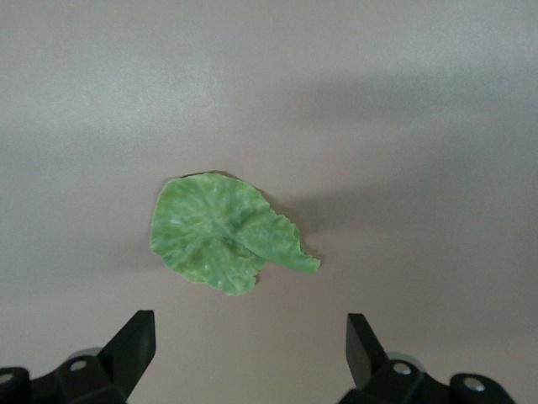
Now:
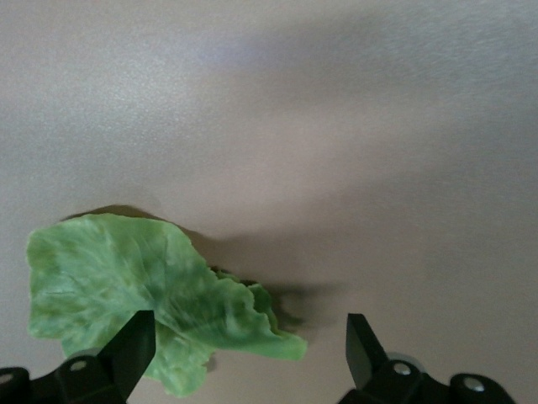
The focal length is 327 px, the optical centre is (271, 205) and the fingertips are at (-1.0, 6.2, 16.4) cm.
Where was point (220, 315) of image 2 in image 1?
[273, 238]
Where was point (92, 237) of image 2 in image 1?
[205, 187]
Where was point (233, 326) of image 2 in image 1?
[279, 246]
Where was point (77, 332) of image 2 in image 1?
[177, 250]
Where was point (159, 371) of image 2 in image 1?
[223, 280]
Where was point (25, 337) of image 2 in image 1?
[146, 249]
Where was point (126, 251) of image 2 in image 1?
[222, 197]
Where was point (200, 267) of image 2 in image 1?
[265, 208]
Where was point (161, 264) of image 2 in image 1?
[239, 207]
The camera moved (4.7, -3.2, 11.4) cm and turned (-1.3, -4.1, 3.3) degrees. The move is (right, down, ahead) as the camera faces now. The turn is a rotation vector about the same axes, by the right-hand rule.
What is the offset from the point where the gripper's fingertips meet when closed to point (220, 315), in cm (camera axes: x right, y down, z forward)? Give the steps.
Same point in image 1: (273, 238)
Lens distortion: small
Corrected for the turn = (273, 238) rotated by (1.3, 4.1, -3.3) degrees = (298, 230)
Disparity in y = 230 - 315 = -85 px
Pixels from centre = 230 - 205 = 25 px
Depth = (focal length * move down - pixels from centre * move ahead) / disparity = (327 * (-3.2) - 25 * 11.4) / (-85) = (-1046.4 - 285) / (-85) = -1331.4 / (-85) = 15.7 cm
Right of the camera = (x - centre x) * depth / focal length = (220 - 271) * 15.7 / 327 = -2.4 cm
Down from the camera = (y - centre y) * depth / focal length = (315 - 205) * 15.7 / 327 = 5.3 cm
Offset = (right, down, depth) - fingertips = (-2.4, 5.3, 15.7) - (-1.0, 6.2, 16.4) = (-1.4, -0.9, -0.7) cm
Between the fingers? yes
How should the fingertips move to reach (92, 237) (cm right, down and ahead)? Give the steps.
Same point in image 1: (205, 187)
Lens distortion: small
Corrected for the turn = (205, 187) rotated by (1.3, 4.1, -3.3) degrees = (228, 183)
Disparity in x = 228 - 92 = 136 px
Pixels from centre = 228 - 271 = -43 px
Depth = (focal length * move right - pixels from centre * move ahead) / disparity = (327 * 4.7 - (-43) * 11.4) / 136 = (1536.9 - (-490.2)) / 136 = 2027.1 / 136 = 14.9 cm
Right of the camera = (x - centre x) * depth / focal length = (92 - 271) * 14.9 / 327 = -8.2 cm
Down from the camera = (y - centre y) * depth / focal length = (237 - 205) * 14.9 / 327 = 1.5 cm
Offset = (right, down, depth) - fingertips = (-8.2, 1.5, 14.9) - (-1.0, 6.2, 16.4) = (-7.2, -4.7, -1.5) cm
Between the fingers? no
